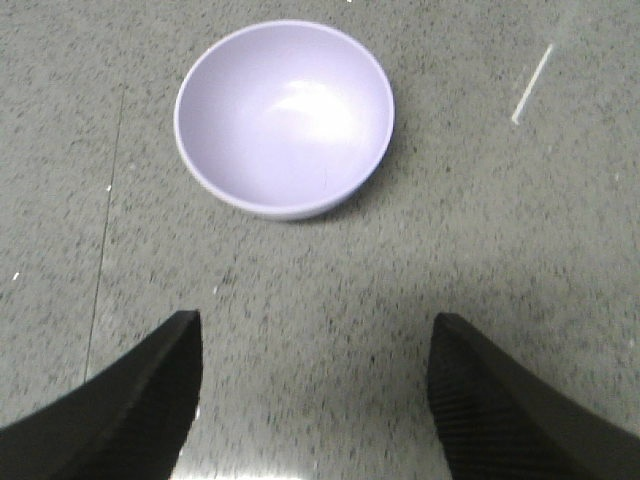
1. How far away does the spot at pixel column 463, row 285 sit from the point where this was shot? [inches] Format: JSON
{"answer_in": 12.5}
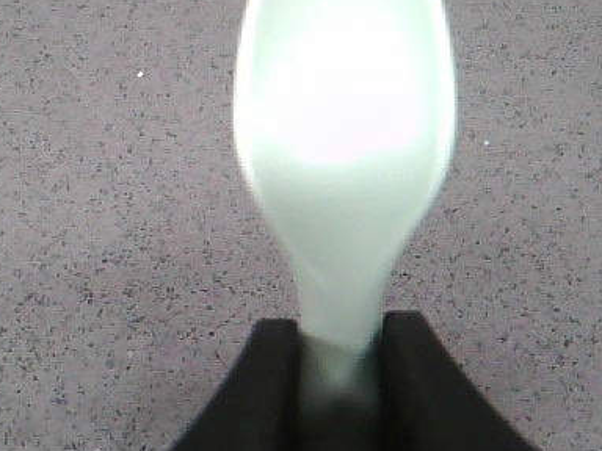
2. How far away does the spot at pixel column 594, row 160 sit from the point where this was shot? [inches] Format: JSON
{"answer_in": 17.1}
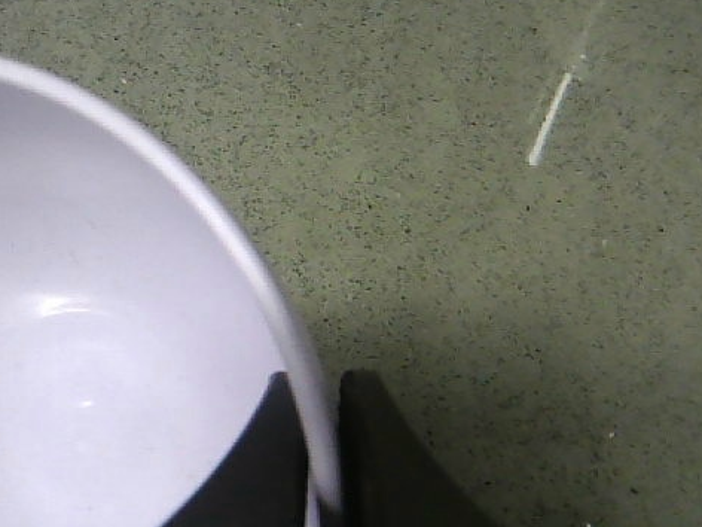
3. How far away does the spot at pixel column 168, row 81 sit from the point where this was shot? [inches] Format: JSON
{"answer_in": 18.2}
